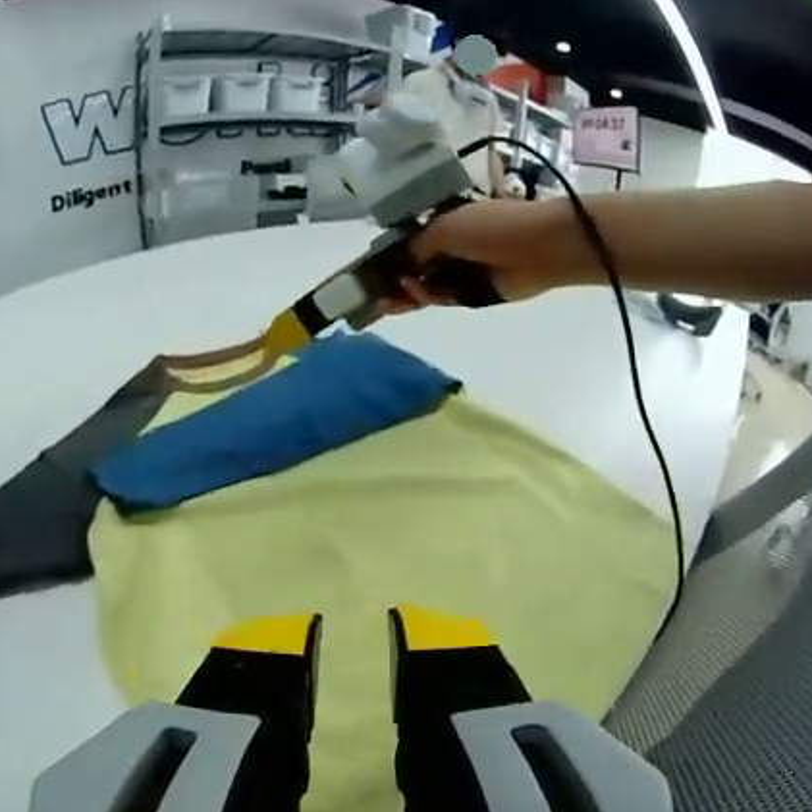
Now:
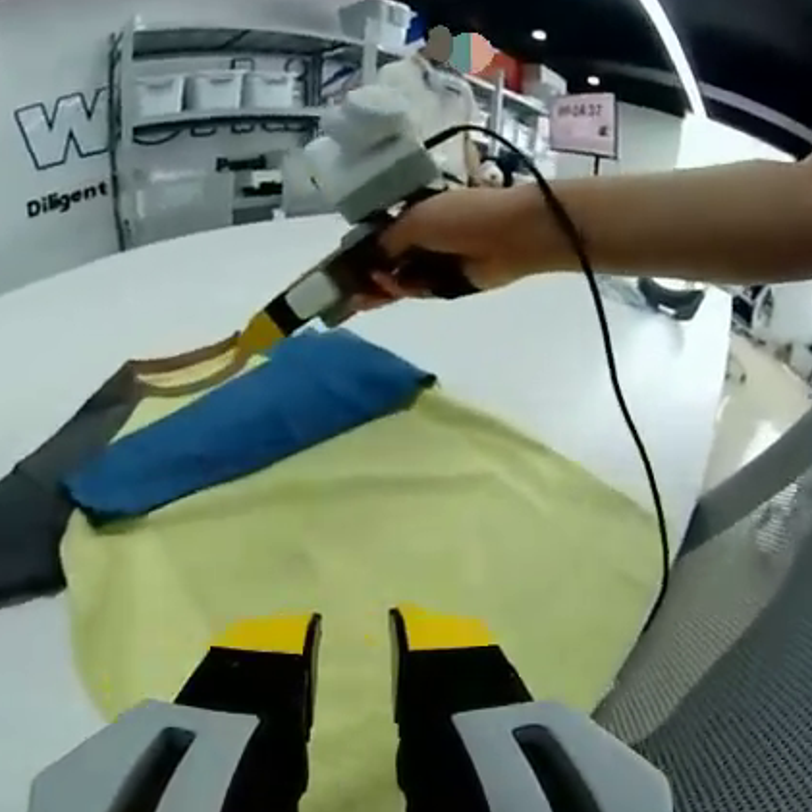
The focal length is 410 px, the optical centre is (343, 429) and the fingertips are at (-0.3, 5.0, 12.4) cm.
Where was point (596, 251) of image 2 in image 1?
[624, 266]
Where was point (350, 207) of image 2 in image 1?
[382, 211]
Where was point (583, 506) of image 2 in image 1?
[605, 515]
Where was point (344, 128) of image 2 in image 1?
[382, 132]
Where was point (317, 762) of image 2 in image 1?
[328, 758]
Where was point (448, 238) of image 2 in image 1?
[476, 247]
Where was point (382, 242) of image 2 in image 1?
[412, 247]
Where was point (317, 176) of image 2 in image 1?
[350, 180]
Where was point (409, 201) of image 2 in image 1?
[439, 209]
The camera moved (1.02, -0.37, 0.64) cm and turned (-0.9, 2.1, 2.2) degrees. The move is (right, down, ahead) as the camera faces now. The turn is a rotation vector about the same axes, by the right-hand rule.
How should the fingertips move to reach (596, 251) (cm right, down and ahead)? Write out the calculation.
In image 1: (624, 266)
Lens distortion: too large to triangulate
Depth ~ 16.8 cm
Right of the camera ~ 13.1 cm
Down from the camera ~ -9.2 cm
Offset = (right, down, depth) - fingertips = (13.1, -9.2, 16.8) - (-0.3, 5.0, 12.4) = (13.4, -14.2, 4.4) cm
Between the fingers? no
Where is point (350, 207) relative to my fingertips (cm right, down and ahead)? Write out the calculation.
In image 1: (382, 211)
Lens distortion: too large to triangulate
Depth ~ 21.5 cm
Right of the camera ~ 0.4 cm
Down from the camera ~ -13.0 cm
Offset = (right, down, depth) - fingertips = (0.4, -13.0, 21.5) - (-0.3, 5.0, 12.4) = (0.7, -18.0, 9.1) cm
Between the fingers? no
